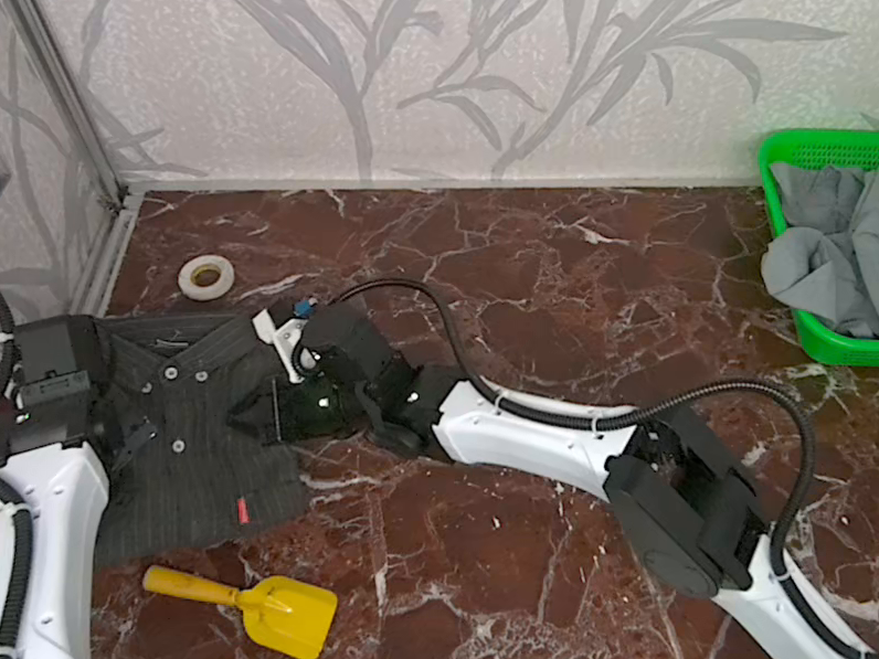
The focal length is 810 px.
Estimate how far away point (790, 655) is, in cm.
62.9
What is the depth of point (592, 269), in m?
1.15
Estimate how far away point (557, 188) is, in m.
1.25
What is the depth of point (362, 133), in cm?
122.3
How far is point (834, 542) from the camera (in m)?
0.90
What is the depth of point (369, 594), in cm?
86.5
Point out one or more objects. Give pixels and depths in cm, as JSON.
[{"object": "white tape roll", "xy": [209, 276], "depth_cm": 113.2}, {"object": "green plastic basket", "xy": [876, 264], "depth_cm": 104.8}]
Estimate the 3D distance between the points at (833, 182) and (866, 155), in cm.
6.7
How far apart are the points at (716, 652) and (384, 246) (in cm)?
65.9
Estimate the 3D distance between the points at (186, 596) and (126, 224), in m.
0.60
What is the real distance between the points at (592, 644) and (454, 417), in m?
0.33
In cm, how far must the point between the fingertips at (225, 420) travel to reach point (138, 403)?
9.1
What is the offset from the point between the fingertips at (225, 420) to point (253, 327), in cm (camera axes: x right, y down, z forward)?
3.2, -10.0, -1.2
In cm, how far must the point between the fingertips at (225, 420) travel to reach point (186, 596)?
18.5
